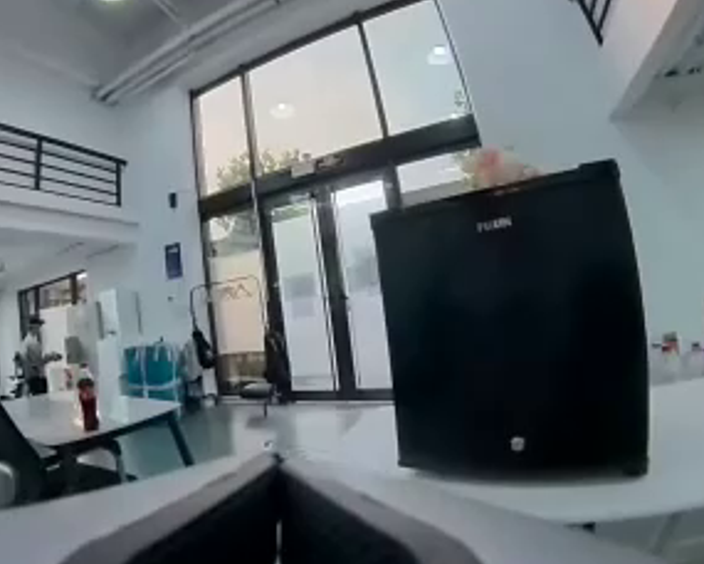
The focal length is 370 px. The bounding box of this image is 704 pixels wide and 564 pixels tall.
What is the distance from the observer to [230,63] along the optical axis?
457.5 cm

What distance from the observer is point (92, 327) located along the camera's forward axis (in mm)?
4505

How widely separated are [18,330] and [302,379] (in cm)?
563.7

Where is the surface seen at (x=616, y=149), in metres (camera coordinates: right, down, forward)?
(2.458, -1.180, 3.061)

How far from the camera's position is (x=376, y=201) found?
408.7 cm

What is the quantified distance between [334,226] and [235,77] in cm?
270.2

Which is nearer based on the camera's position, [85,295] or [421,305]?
[421,305]

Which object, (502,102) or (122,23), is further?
(122,23)

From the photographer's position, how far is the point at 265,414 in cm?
392.7

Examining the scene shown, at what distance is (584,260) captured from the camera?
53.4 centimetres

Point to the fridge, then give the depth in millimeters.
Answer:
(515, 315), 577 millimeters

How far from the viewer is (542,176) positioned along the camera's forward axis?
559mm

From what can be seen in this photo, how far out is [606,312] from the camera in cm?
52.1

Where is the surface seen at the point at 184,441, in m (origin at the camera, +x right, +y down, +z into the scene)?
(-0.751, 0.743, 1.523)

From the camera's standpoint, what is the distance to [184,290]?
14.730ft

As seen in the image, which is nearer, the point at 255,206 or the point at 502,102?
the point at 502,102

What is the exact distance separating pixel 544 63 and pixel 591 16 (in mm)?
663

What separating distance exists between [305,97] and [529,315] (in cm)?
455.1
